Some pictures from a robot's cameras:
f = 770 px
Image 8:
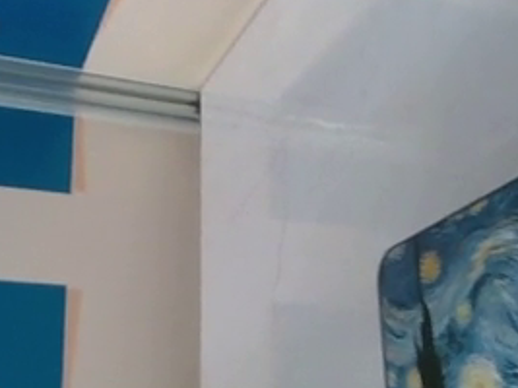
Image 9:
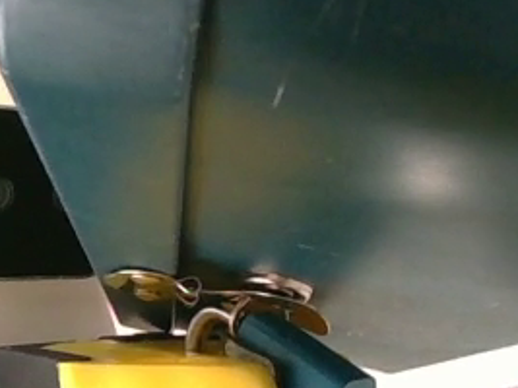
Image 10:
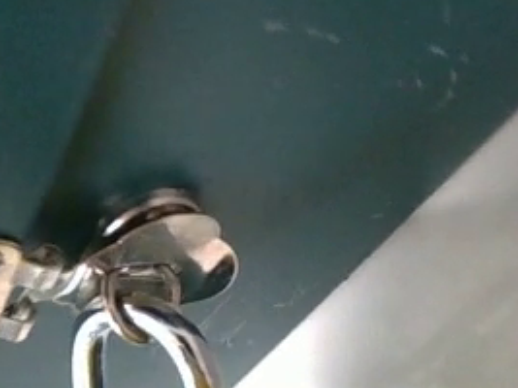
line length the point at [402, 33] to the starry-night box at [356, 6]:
8 millimeters.
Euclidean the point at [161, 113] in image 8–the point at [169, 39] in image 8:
126 millimeters.
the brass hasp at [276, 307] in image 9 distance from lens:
125 millimeters.
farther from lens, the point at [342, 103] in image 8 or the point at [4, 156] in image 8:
The point at [4, 156] in image 8.
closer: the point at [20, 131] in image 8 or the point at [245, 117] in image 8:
The point at [245, 117] in image 8.
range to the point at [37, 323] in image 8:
797 millimeters.
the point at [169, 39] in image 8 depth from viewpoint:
826 millimeters.
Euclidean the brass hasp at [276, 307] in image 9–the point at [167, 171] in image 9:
50 millimeters.
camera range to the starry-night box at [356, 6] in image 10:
66 millimeters.
